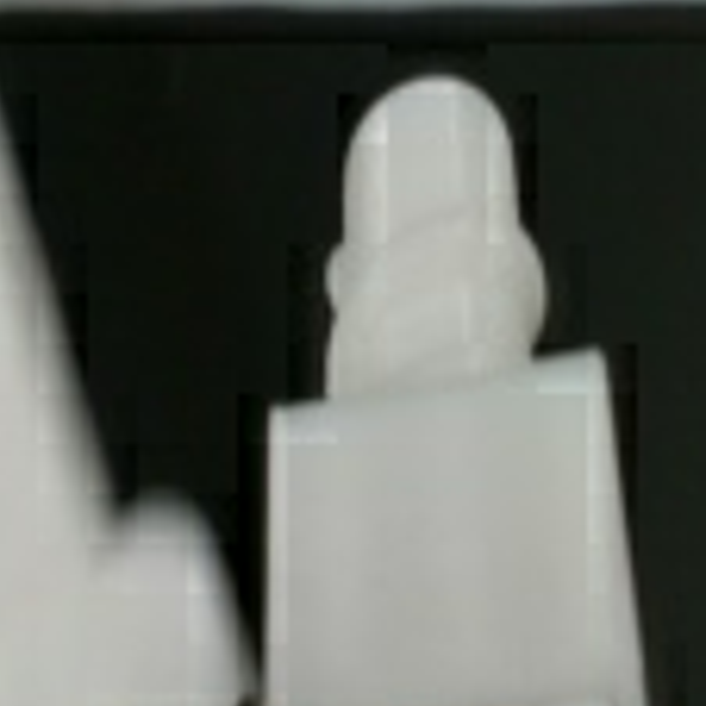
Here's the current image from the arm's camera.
Q1. Tell me if the spot at pixel column 584, row 140 is nearer to the camera than 8.7 cm.
A1. Nope.

Q2. Please verify whether the lens is less than 9 cm from the spot at pixel column 659, row 184.
A2. Nope.

Q3. Estimate the camera's range to the spot at pixel column 552, row 21. Answer in centimeters.
A3. ~17.6 cm.

Q4. Which has the larger distance to the camera, the spot at pixel column 34, row 571 or the spot at pixel column 602, row 103?
A4. The spot at pixel column 602, row 103.

Q5. Estimate the distance between the camera and the spot at pixel column 690, row 71. Answer in centimeters.
A5. ~16.8 cm.

Q6. distance the spot at pixel column 34, row 571 and the spot at pixel column 584, row 140
Answer in centimeters.
A6. ~9.6 cm.

Q7. Say the depth of the spot at pixel column 184, row 659. Answer in centimeters.
A7. ~13.0 cm.

Q8. Taking depth into account, what's the distance between the spot at pixel column 184, row 659 and the spot at pixel column 552, row 21 in centimeters?
A8. ~9.3 cm.

